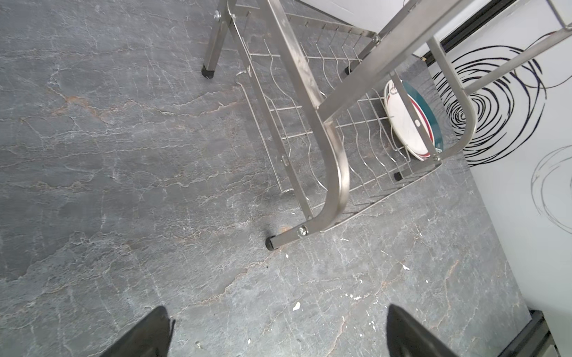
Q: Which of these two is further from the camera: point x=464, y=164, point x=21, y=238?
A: point x=464, y=164
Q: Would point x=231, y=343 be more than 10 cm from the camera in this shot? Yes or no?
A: yes
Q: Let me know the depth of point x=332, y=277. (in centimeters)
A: 31.0 cm
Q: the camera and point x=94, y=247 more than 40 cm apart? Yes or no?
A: no
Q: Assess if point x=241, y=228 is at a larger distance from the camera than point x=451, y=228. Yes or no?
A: no
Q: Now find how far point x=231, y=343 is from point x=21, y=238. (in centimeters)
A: 19.2 cm
